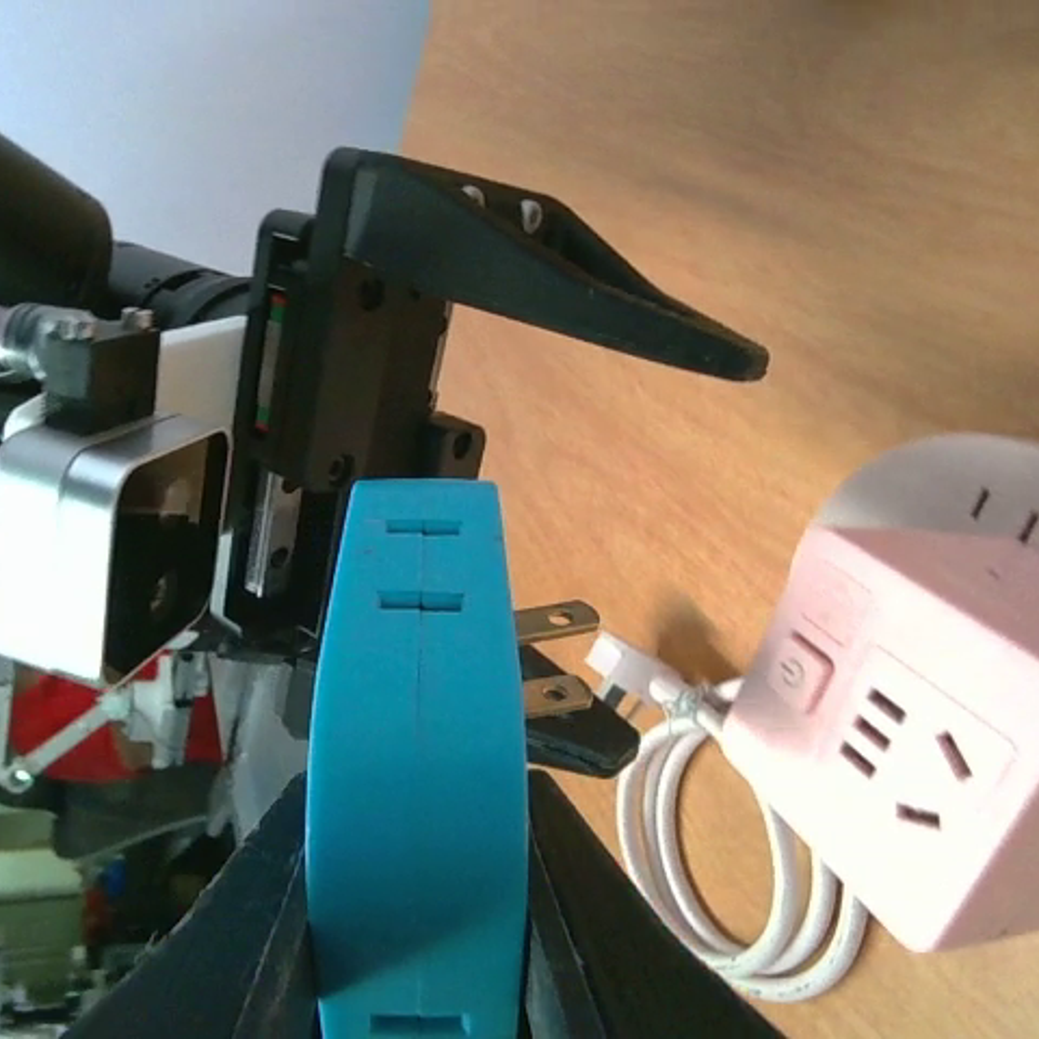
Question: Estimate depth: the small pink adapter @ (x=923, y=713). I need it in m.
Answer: 0.15 metres

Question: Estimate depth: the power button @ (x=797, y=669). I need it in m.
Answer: 0.17 metres

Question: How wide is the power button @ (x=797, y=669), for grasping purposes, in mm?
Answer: 12 millimetres

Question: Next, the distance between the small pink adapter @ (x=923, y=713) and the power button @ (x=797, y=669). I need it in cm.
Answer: 3 centimetres

